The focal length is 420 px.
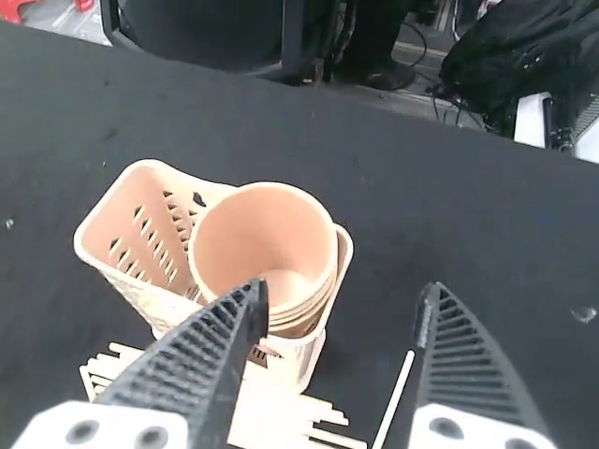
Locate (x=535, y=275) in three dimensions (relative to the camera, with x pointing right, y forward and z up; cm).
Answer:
(21.7, 38.4, -5.2)

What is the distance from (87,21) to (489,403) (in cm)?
168.0

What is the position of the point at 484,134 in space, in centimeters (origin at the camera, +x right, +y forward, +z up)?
(20.0, 45.0, 8.8)

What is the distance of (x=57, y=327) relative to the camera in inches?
14.58

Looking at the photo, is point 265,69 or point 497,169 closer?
point 497,169

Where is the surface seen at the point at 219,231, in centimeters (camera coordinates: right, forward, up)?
(-4.2, 23.8, -0.8)

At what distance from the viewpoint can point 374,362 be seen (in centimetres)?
35.6

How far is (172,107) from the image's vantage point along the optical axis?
47.5 centimetres

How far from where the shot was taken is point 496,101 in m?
1.09

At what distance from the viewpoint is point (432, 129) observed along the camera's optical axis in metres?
0.45

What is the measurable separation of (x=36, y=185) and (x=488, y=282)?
447 millimetres

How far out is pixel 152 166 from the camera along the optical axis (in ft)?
0.92

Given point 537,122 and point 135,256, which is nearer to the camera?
point 135,256

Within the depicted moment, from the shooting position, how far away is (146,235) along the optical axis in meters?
0.30

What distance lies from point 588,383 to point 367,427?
18.6 cm

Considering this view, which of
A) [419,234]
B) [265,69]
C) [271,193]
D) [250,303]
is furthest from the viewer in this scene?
[265,69]

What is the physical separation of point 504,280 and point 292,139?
0.25 meters

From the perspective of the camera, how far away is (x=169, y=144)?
1.484 ft

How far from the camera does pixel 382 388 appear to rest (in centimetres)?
34.8

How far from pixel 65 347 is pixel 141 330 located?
0.07 meters

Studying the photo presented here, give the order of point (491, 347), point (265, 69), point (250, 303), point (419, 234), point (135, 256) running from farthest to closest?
point (265, 69) > point (419, 234) > point (135, 256) > point (250, 303) > point (491, 347)

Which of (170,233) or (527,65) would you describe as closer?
(170,233)

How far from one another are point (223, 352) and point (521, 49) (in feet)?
3.65
